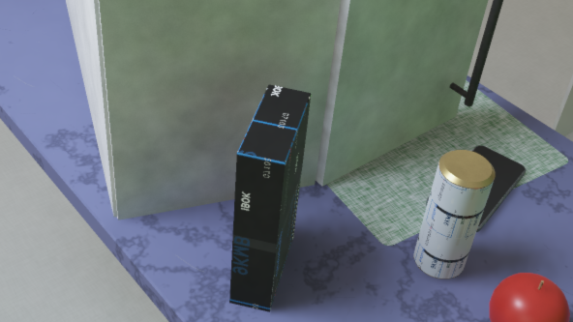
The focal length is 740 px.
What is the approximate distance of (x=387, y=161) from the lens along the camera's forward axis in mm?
880

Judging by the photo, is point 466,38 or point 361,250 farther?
point 466,38

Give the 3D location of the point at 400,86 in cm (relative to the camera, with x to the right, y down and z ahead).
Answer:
(12.8, -8.4, 82.1)

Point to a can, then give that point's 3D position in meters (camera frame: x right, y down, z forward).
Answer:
(453, 213), at (0.156, 0.049, 0.682)

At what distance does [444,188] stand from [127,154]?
304mm

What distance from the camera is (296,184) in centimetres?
69.4

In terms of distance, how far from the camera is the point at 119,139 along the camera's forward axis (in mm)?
708

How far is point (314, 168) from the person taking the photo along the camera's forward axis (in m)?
0.821

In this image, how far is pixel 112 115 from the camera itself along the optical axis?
2.253ft

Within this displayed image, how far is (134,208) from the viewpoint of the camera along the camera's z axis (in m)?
0.772

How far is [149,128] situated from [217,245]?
0.141m

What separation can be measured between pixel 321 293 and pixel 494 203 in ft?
0.784

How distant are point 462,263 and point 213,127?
28.3 cm

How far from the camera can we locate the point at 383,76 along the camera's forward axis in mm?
788

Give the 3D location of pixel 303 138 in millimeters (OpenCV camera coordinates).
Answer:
(15, -20, 668)

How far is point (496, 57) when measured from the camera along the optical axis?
282.5 centimetres
